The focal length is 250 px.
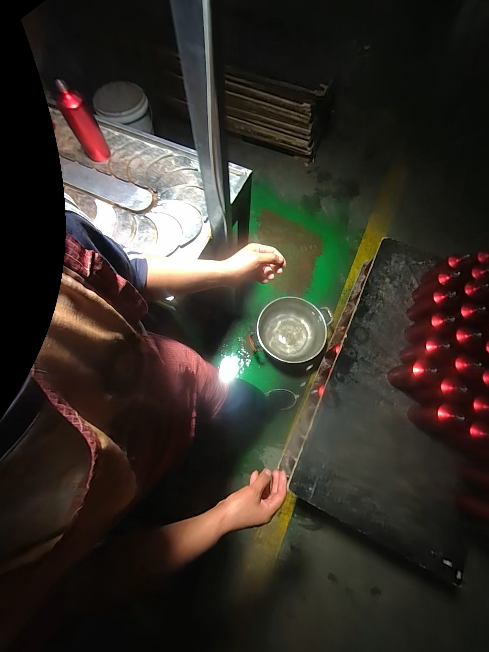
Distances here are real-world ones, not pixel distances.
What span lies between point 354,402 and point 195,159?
1.060 m

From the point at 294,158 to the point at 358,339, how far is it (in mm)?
1353

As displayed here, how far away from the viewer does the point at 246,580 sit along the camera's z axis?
41.12 inches

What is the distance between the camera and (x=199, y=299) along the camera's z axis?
1376 mm

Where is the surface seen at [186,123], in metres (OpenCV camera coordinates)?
(-0.352, -1.221, 1.512)

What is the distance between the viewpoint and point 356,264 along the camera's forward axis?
1538mm

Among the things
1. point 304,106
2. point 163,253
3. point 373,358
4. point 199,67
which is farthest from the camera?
point 304,106

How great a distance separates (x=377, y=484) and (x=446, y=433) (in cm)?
30.6

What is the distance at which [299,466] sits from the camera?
0.908m

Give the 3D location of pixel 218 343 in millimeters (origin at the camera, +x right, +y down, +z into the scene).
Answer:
(-140, 96, 1350)

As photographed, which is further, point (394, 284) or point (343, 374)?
point (394, 284)

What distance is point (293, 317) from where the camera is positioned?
4.296 ft

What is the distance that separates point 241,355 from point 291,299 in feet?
1.311

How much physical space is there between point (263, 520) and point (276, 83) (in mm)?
1823

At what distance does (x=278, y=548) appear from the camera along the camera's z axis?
42.08 inches

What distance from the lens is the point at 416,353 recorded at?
960mm

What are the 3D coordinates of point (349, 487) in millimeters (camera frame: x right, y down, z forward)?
(370, 570, 889)

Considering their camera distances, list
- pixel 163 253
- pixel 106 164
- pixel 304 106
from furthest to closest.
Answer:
pixel 304 106 > pixel 106 164 > pixel 163 253

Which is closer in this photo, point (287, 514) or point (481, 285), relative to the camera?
point (481, 285)

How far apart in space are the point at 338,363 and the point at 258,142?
1575 mm

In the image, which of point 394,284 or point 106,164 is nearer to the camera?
point 106,164

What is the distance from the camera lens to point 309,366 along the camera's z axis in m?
1.597

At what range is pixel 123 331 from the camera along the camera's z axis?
248mm
